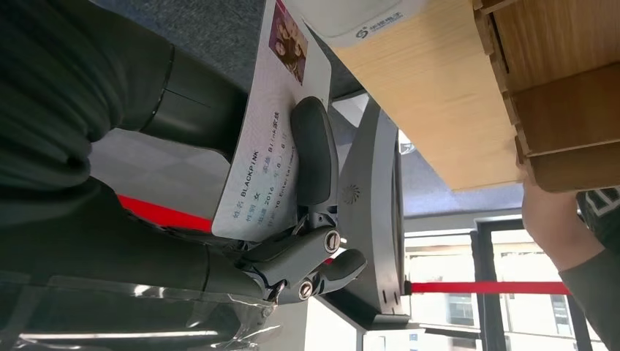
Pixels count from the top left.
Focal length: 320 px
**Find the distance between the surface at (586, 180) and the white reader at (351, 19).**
The Euclidean distance from the surface at (586, 180) to the white reader at (351, 19) measures 18.6 centimetres.

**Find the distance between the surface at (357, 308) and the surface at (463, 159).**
The Euclidean distance from the surface at (357, 308) to the surface at (463, 159) measures 79.2 centimetres.

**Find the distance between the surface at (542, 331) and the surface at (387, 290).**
The Euclidean distance from the surface at (542, 331) to the surface at (387, 290) measures 217.9 centimetres.

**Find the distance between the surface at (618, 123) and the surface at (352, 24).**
The Euclidean distance from the surface at (618, 123) to the surface at (352, 24) measures 17.0 centimetres.

